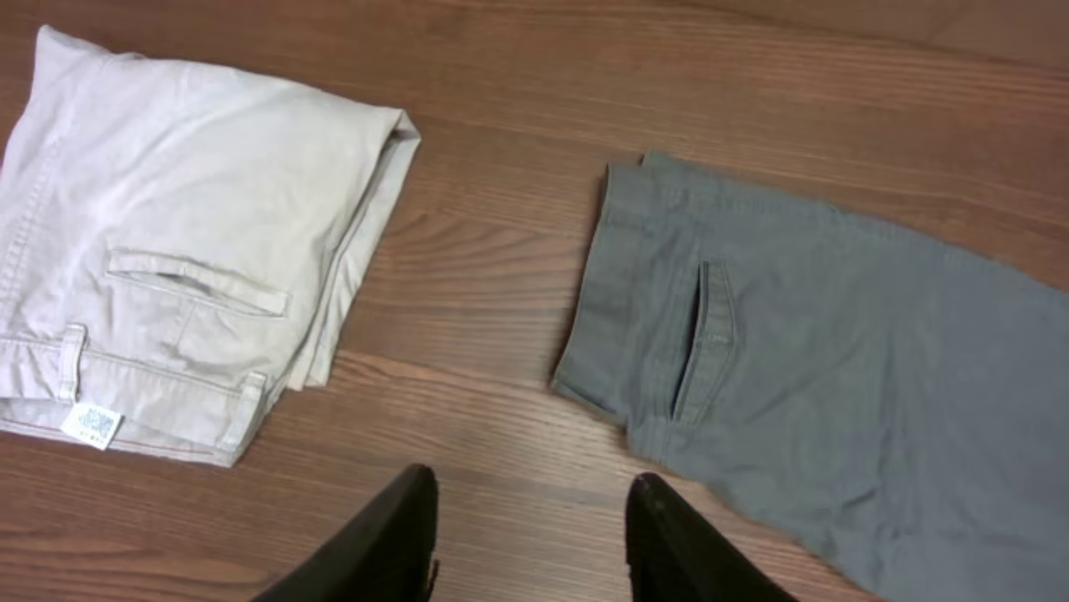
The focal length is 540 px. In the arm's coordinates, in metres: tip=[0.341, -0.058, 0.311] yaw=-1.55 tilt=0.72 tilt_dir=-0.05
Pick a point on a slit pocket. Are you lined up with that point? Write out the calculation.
Slit pocket: pixel (172, 275)
Going straight down, the gripper lands at: (507, 458)
Gap right in the image ≈ -0.244 m
Gap up in the image ≈ 0.126 m
Image right, in the arm's axes = (cos(yaw), sin(yaw)) = (cos(-1.55), sin(-1.55)) = (0.021, -1.000)
Image up, in the arm's axes = (-sin(yaw), cos(yaw)) = (1.000, 0.021)
Move = gap right · image right + gap up · image up = -0.244 · (0.021, -1.000) + 0.126 · (1.000, 0.021) = (0.121, 0.247) m
Goal = tip + move = (0.341, -0.058) + (0.121, 0.247) = (0.462, 0.189) m
Distance to move = √(0.121² + 0.247²) = 0.275 m
Lined up (within 0.02 m)? 0.275 ≥ 0.02, so no
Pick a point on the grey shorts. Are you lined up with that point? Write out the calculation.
Grey shorts: pixel (822, 360)
Going straight down, the gripper lands at: (507, 458)
Gap right in the image ≈ 0.236 m
Gap up in the image ≈ 0.072 m
Image right, in the arm's axes = (cos(yaw), sin(yaw)) = (cos(-1.55), sin(-1.55)) = (0.021, -1.000)
Image up, in the arm's axes = (-sin(yaw), cos(yaw)) = (1.000, 0.021)
Move = gap right · image right + gap up · image up = 0.236 · (0.021, -1.000) + 0.072 · (1.000, 0.021) = (0.077, -0.234) m
Goal = tip + move = (0.341, -0.058) + (0.077, -0.234) = (0.418, -0.292) m
Distance to move = √(0.077² + (-0.234)²) = 0.246 m
Lined up (within 0.02 m)? 0.246 ≥ 0.02, so no
